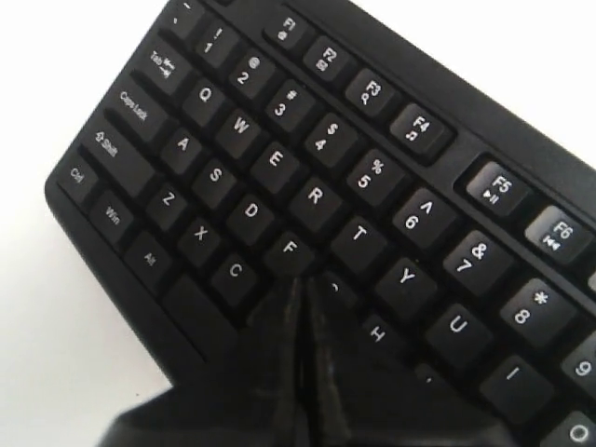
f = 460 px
[request] Estimate the distance from the camera to point (266, 39). Answer in a sentence.
[reply] From the viewpoint of this photo, point (266, 39) is 16.4 centimetres away.
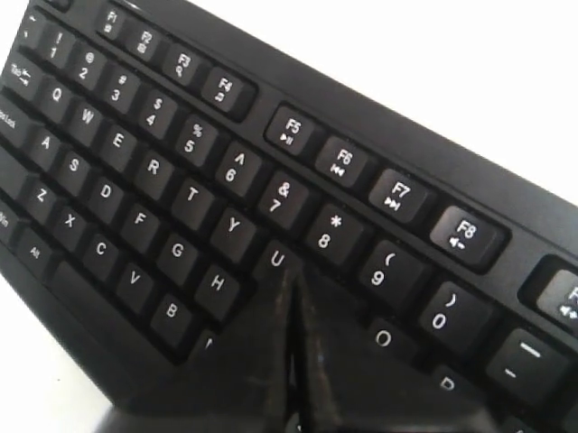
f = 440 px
[request] Estimate the distance from the camera to point (43, 26). Answer in a sentence.
[reply] From the viewpoint of this photo, point (43, 26) is 18.5 centimetres away.
